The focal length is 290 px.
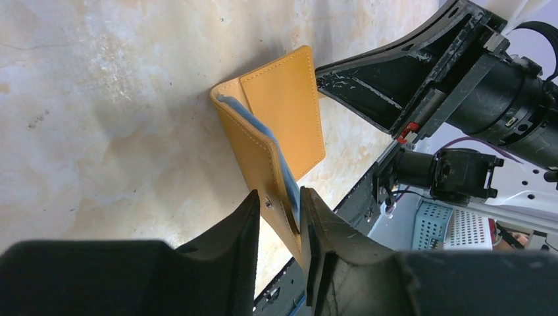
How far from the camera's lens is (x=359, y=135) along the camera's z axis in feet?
1.239

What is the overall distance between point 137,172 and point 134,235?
3.4 centimetres

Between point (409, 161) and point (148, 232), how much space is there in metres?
0.441

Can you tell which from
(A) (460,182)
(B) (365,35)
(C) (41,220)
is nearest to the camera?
(C) (41,220)

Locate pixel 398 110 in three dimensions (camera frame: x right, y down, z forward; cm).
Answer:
(9.2, -3.8, 22.6)

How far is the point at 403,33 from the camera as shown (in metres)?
0.441

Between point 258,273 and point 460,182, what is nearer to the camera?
point 258,273

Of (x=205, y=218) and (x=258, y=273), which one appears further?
(x=258, y=273)

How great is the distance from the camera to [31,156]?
4.32 inches

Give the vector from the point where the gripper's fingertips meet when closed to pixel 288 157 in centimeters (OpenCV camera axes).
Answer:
(0.4, -2.0, 7.3)

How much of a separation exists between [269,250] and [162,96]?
0.557 ft

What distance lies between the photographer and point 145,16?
13.3 centimetres

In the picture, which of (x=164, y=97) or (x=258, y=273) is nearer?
(x=164, y=97)

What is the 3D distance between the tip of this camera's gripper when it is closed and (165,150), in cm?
6.9

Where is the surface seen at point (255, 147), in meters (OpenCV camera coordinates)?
(-0.014, -0.005, 0.139)

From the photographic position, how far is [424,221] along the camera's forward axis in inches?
31.67

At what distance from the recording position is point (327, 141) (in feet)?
1.005

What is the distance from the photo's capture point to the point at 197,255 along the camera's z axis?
0.069m

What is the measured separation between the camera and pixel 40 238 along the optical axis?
0.384 ft

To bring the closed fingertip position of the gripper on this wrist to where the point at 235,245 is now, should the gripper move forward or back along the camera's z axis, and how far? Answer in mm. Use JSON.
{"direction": "back", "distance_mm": 70}

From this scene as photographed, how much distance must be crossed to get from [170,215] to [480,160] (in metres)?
0.437

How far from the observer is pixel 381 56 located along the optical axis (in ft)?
0.693

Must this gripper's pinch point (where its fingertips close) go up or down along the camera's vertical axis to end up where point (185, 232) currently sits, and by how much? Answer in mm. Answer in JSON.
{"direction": "down", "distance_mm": 27}

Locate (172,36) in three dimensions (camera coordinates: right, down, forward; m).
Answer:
(-0.057, -0.063, 0.145)

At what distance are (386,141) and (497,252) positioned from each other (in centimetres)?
46.7

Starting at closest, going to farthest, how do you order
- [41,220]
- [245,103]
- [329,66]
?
[41,220] → [245,103] → [329,66]

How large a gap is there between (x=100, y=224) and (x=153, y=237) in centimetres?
3.2
